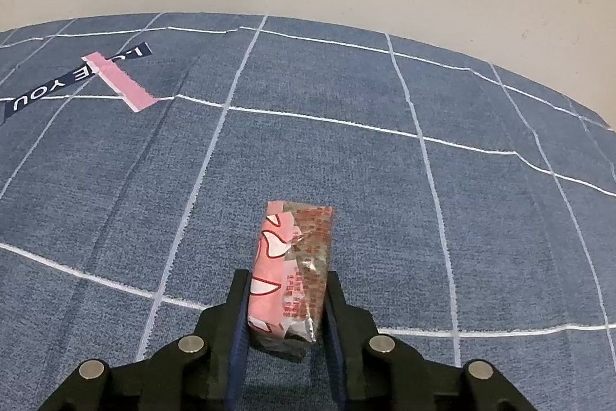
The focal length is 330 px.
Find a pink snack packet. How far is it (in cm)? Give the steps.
Pixel: (292, 262)
Edge pixels: (252, 273), (326, 283)
Size in the image = √((326 − 252)² + (283 − 273)²) = 75 px
Real size ≈ 2.4 cm
Distance from the camera = focal length × real size / size in the image = 330 × 2.4 / 75 = 10.6 cm
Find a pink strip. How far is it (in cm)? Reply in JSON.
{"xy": [123, 83], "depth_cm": 22.0}
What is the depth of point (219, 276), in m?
0.133
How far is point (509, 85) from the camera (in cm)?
28.1
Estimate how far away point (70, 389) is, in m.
0.053
